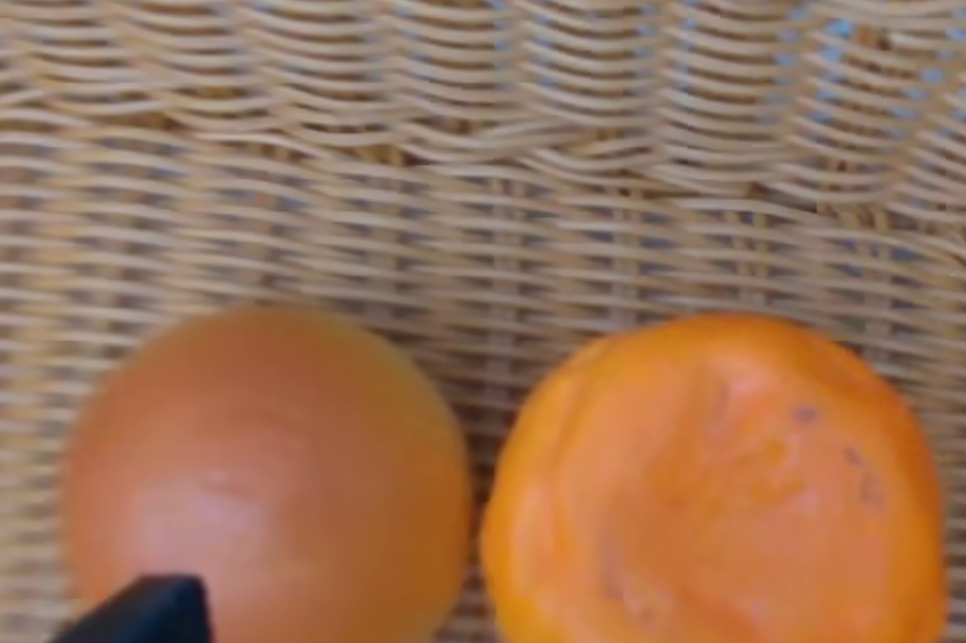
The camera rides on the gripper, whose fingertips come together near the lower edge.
[request] the depth at the tan basket at 585,67?
[reply] approximately 22.9cm
[request] Say whether the orange at 714,531 is less than 3cm from the pincer tips.
[reply] no
[request] up or down, tool frame, gripper line to the tan basket at 585,67, how far
[reply] up 3.0cm
[request] Would a move to the left bring the gripper in line with the tan basket at 585,67?
[reply] yes
